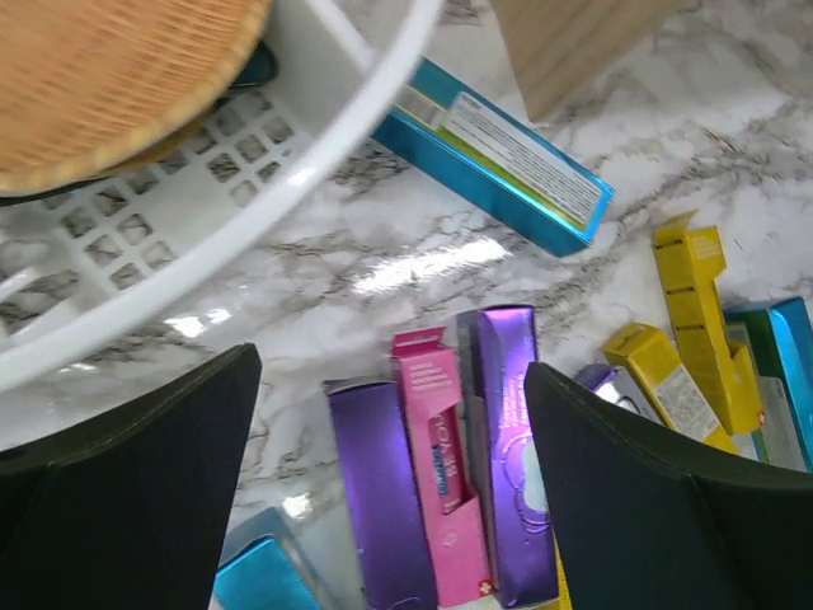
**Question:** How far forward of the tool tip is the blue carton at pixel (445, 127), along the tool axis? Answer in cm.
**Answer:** Measured along the approach axis, the fingertips are short of the blue carton at pixel (445, 127) by 21.6 cm.

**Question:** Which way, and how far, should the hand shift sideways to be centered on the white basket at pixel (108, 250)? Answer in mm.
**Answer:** To be in line with the white basket at pixel (108, 250), the fingertips should slide 175 mm left.

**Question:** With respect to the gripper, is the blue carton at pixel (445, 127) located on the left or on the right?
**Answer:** Horizontally, the blue carton at pixel (445, 127) is offset from the gripper to the right.

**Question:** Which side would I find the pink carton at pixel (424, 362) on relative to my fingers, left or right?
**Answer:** Relative to my fingers, the pink carton at pixel (424, 362) is on my right.

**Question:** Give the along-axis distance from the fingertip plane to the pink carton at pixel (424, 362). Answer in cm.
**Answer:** The pink carton at pixel (424, 362) lies ahead of the gripper tips, along the gripper axis, by 9.5 cm.

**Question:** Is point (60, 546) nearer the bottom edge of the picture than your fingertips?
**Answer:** Yes.

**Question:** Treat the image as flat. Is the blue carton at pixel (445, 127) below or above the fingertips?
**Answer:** In the image, the blue carton at pixel (445, 127) is above the fingertips.

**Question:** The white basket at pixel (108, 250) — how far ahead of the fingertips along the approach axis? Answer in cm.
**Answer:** In the gripper's forward direction, the gap from the tips to the white basket at pixel (108, 250) measures 13.7 cm.

